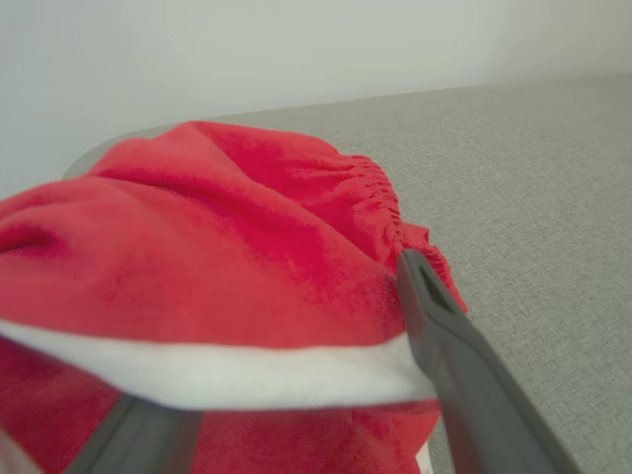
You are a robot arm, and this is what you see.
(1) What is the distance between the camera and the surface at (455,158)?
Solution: About 33.8 cm.
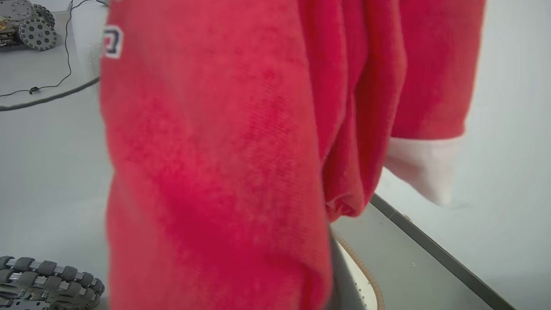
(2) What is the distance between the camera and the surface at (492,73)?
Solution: About 36.1 cm.
